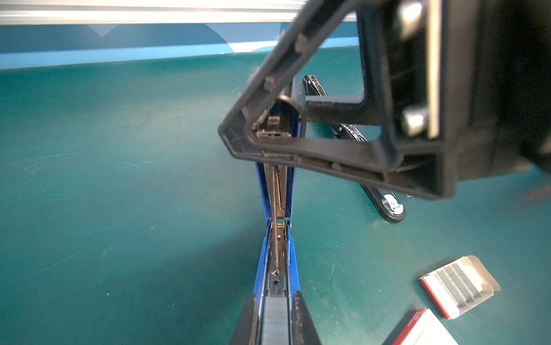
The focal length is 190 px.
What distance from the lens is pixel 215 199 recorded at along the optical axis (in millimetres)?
222

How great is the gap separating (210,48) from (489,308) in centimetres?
56.1

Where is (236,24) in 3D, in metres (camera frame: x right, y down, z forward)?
(-0.071, -0.298, 0.383)

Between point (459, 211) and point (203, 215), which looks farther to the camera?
point (459, 211)

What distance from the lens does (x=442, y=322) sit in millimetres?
189

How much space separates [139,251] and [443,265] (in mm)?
326

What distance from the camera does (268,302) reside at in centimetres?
7.2

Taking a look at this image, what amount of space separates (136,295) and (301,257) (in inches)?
5.99

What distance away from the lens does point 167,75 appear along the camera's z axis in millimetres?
332

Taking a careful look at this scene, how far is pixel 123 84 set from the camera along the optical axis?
0.303 m

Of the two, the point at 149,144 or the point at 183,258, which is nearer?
the point at 183,258

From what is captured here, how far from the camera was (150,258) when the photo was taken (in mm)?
181

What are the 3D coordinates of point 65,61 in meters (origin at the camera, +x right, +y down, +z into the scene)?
(-0.345, -0.193, 0.322)

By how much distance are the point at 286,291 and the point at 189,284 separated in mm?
136

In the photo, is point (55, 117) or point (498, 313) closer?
point (498, 313)

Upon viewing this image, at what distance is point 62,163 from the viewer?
21.8 centimetres

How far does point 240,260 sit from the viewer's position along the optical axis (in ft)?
0.628

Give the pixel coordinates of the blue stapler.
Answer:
(275,259)
